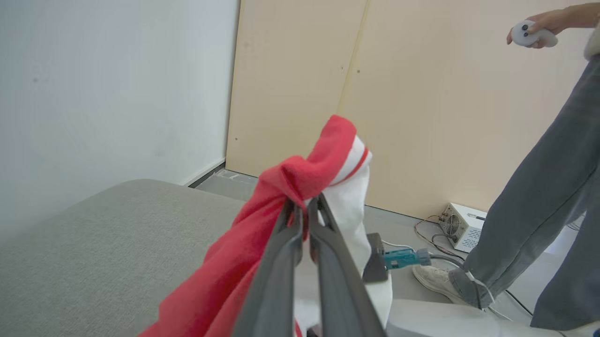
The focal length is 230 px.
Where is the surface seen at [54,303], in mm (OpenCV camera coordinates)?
(-314, 181, 272)

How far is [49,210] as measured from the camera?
1.615 ft

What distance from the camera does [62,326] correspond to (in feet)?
0.815

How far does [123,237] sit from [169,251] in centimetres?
9.9

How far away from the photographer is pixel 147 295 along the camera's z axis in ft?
1.014

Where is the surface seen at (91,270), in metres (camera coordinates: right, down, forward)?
(-0.314, 0.164, 0.332)

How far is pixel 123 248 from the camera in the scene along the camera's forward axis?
0.385 m

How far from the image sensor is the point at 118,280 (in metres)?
0.322

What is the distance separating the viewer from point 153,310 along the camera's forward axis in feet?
0.956

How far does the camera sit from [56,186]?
1.631ft

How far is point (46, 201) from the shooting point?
481 millimetres

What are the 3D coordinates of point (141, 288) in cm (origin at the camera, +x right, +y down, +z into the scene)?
(-22.4, 18.0, 31.8)

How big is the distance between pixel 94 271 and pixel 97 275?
0.011 m

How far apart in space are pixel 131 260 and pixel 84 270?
0.061m

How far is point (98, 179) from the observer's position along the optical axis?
23.59 inches
